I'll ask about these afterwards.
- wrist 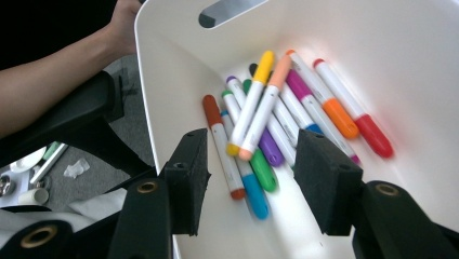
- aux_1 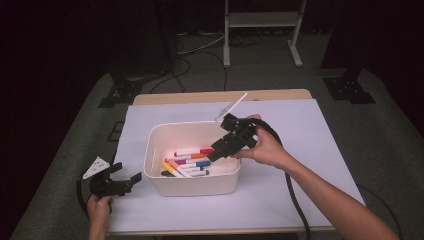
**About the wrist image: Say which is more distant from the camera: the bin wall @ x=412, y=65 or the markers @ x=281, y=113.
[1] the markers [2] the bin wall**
1

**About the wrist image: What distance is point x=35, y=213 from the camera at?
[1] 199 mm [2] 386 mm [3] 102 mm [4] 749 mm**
2

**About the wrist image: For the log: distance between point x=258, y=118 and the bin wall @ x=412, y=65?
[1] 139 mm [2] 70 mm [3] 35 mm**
1

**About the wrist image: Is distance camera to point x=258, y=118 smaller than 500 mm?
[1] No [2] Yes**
2

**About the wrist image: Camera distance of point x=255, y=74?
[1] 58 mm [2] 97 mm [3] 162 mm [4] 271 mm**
4

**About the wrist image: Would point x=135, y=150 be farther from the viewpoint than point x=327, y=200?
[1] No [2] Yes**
2

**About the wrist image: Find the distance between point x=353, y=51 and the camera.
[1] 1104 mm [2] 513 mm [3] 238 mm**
3

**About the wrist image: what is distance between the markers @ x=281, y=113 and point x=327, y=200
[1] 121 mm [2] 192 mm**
2

